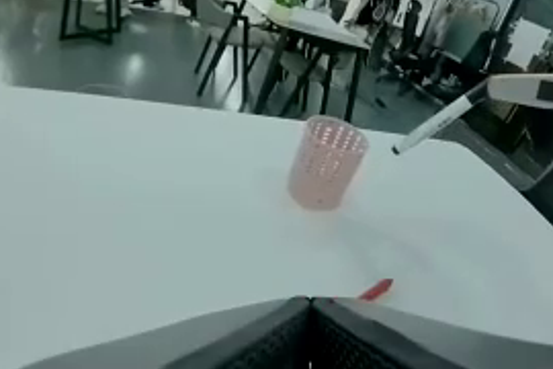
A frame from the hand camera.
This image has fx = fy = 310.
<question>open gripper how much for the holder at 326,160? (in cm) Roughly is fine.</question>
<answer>It measures about 8 centimetres.</answer>
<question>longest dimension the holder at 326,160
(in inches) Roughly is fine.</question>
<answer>About 5 inches, I think.</answer>
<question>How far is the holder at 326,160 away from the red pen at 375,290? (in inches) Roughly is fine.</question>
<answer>They're about 6 inches apart.</answer>
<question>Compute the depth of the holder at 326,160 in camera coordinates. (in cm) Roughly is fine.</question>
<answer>38 centimetres or so.</answer>
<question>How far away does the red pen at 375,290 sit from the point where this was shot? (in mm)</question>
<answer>Roughly 315 millimetres from the viewpoint.</answer>
